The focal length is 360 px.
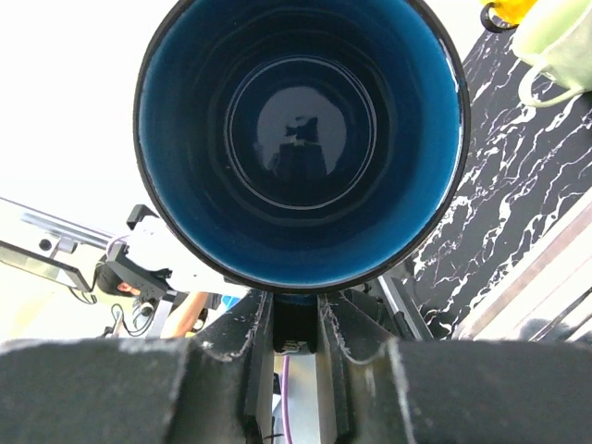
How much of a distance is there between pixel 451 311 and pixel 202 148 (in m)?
0.412

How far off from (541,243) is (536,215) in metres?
0.039

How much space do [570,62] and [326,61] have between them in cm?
36.0

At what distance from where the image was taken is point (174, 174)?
109 millimetres

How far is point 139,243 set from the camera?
0.460 m

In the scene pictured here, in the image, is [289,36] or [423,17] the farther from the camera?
[289,36]

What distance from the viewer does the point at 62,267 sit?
2.339ft

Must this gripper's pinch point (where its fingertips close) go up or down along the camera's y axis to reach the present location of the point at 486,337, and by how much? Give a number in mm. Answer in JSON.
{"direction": "down", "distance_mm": 101}

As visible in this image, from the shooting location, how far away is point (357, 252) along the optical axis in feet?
0.389

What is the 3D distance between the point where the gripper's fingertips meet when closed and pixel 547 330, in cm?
30.7

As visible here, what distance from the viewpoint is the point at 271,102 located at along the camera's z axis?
0.144 m

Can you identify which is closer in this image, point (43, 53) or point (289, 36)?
point (289, 36)

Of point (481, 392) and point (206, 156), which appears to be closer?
point (481, 392)

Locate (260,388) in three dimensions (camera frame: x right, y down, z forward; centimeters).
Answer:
(-0.8, 3.1, 7.0)

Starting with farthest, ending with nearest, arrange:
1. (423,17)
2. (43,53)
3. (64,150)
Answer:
(64,150) → (43,53) → (423,17)

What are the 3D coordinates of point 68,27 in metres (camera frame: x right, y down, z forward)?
(-0.393, -0.338, 0.609)

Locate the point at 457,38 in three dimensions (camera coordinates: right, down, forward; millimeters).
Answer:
(289, -343, 656)

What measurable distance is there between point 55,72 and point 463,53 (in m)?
0.743

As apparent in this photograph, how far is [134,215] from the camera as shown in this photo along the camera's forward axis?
0.488 metres

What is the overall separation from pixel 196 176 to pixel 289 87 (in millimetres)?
52

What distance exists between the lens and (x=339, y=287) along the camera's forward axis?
0.109 m

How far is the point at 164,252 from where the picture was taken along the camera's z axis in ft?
1.475

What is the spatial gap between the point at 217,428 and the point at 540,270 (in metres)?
0.401

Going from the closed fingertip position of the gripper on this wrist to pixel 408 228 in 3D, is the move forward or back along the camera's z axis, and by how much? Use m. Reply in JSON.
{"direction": "back", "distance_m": 0.040}

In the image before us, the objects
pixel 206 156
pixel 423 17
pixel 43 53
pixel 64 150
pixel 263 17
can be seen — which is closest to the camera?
pixel 423 17

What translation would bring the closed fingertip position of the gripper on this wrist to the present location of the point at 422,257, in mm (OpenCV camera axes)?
(185, 28, 393)

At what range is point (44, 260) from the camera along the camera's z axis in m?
0.694
